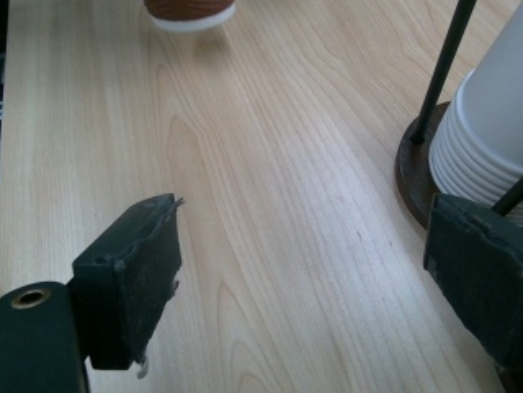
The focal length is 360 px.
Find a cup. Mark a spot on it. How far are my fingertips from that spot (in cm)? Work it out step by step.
Where the fingertips would meet: pixel (301, 216), depth ≈ 11.2 cm
Cup: pixel (206, 17), depth ≈ 23.4 cm
Forward = object depth − fingertip depth = 23.4 − 11.2 = 12.2 cm
Right of the fingertips ≈ -5.3 cm
Down from the fingertips ≈ -12.5 cm
Straight-line distance = √(forward² + right² + down²) = √(12.2² + (-5.3)² + (-12.5)²) = 18.3 cm
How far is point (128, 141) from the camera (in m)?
0.245
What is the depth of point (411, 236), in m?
0.196
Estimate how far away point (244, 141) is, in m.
0.237
